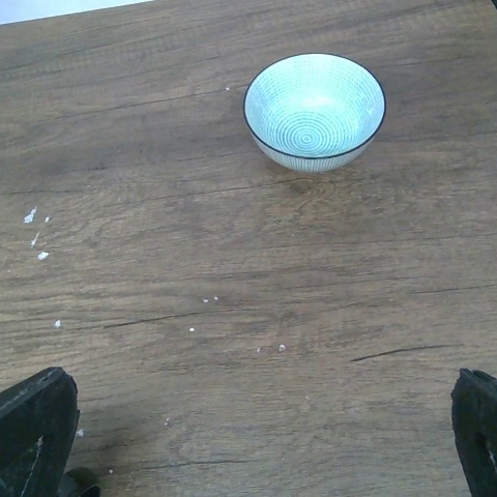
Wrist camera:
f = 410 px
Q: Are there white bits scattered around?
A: Yes, there are small white bits scattered around.
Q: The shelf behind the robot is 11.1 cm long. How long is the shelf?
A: 11.1 cm
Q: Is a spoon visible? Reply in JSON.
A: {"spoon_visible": false}
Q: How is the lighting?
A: Bright enough to see clearly
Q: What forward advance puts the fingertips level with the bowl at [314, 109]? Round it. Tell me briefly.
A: 31 cm.
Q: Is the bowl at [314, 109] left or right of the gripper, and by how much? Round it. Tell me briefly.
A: From here, 5 cm to the right.
